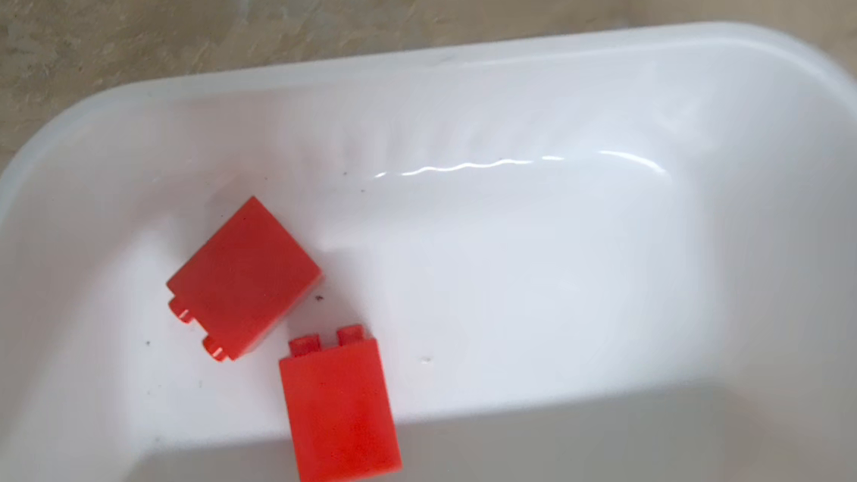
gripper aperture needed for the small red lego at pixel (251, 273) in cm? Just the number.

3.8

